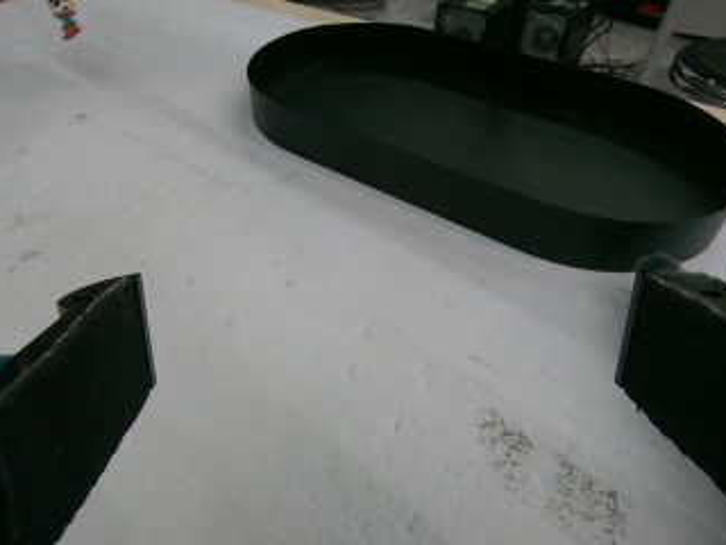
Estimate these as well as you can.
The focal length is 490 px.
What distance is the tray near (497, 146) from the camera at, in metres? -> About 0.311 metres.
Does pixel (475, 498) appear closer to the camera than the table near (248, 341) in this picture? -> yes
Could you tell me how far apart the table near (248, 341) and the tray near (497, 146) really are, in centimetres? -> Close to 20.3 centimetres.
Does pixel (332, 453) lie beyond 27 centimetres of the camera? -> no
